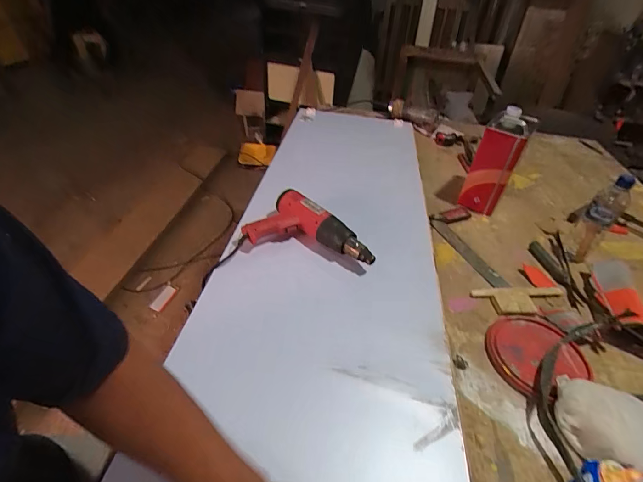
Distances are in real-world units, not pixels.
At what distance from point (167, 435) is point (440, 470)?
0.356m

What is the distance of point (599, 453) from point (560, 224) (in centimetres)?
70.5

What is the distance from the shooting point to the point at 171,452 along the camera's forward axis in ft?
1.229

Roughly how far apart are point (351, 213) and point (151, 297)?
1139 mm

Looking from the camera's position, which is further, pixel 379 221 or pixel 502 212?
pixel 379 221

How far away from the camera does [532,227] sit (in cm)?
101.2

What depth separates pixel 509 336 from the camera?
67.4 cm

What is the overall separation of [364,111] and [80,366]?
1513 millimetres

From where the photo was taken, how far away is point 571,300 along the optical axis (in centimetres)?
78.4

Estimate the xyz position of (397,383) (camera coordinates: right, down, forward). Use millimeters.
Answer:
(121, 229, 560)

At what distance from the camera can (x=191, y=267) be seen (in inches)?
79.92

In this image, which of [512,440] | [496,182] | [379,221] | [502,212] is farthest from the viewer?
[379,221]

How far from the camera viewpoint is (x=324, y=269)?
77.0 cm

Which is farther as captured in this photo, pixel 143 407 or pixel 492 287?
pixel 492 287

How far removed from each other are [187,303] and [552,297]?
1.628m

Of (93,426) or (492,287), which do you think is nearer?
(93,426)

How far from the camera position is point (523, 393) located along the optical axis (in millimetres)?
594

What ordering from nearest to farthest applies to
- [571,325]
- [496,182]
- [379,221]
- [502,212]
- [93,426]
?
[93,426] < [571,325] < [496,182] < [502,212] < [379,221]

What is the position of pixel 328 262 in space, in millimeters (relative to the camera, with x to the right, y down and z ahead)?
(15, 49, 784)

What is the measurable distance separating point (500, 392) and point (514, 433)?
0.065 m

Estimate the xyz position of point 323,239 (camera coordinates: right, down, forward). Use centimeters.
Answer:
(0.5, -0.4, 79.6)

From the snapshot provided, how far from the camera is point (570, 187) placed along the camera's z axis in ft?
3.831

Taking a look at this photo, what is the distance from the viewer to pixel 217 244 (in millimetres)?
2257
